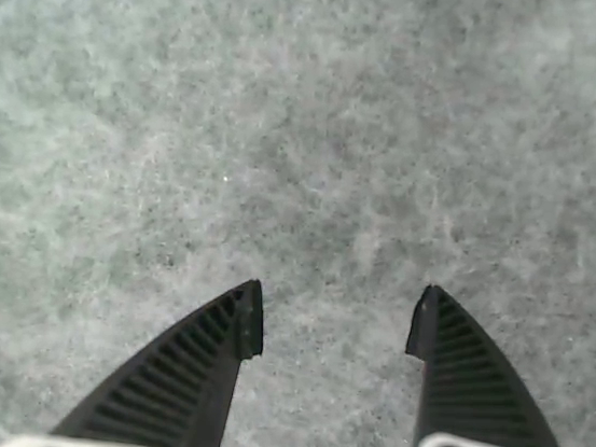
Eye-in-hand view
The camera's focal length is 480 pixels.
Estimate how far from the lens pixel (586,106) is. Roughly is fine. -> 13 centimeters or so.
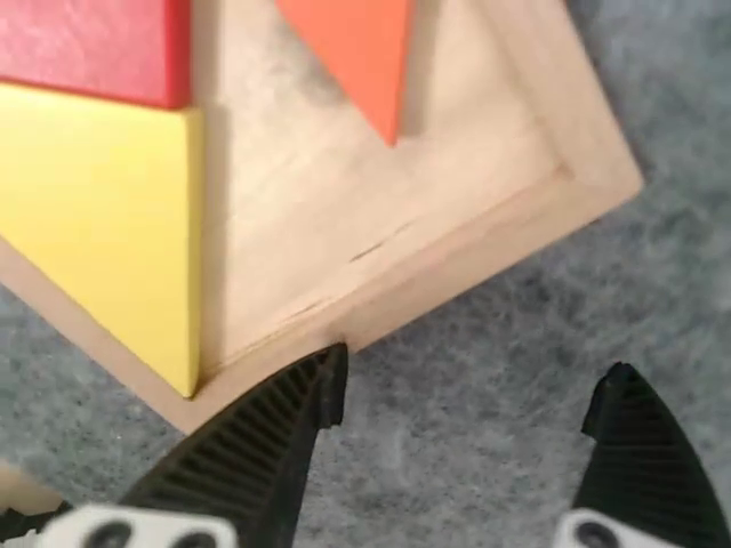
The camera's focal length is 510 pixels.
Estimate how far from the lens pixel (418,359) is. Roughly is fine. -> 12 centimeters or so.
